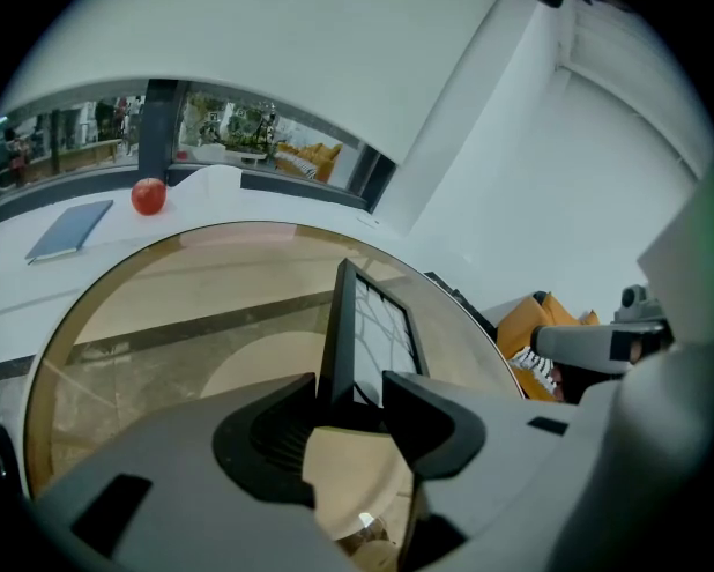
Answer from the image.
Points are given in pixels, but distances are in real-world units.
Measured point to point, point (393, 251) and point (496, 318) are 1.339 m apart.
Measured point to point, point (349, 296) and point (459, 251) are 1.696 m apart.
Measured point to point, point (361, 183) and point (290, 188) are 0.455 m apart.
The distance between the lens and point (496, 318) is 1.378 m.
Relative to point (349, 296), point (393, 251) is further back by 0.697 m.
